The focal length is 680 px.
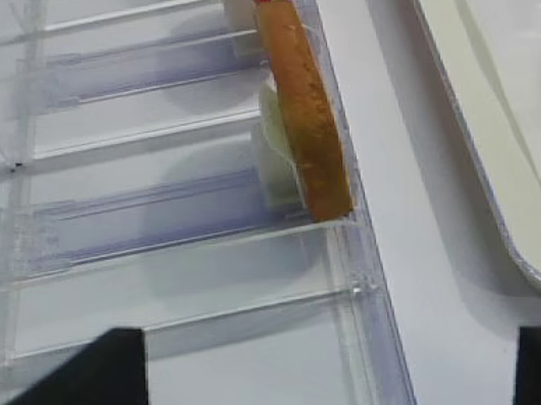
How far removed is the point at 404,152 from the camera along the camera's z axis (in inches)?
14.58

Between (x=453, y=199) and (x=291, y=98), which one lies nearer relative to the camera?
(x=291, y=98)

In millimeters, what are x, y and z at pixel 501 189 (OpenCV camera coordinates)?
(113, -7, 328)

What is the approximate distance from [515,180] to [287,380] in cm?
14.9

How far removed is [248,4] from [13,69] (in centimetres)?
16.6

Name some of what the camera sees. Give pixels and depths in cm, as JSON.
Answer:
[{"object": "tray", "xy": [499, 210], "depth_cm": 31.9}]

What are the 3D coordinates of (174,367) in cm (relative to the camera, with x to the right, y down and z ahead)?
(-4.4, 7.7, 32.2)

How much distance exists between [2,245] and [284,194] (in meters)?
0.16

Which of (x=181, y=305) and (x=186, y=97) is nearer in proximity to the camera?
(x=181, y=305)

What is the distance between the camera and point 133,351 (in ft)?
0.36

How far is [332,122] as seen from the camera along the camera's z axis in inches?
10.22

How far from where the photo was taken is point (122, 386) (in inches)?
4.18

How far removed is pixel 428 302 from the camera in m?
0.32

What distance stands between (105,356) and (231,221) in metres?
0.26

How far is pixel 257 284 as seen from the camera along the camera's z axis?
0.34 metres

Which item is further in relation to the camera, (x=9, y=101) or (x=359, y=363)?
(x=9, y=101)

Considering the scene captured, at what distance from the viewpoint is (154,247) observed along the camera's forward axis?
359mm

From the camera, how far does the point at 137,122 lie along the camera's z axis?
16.26 inches
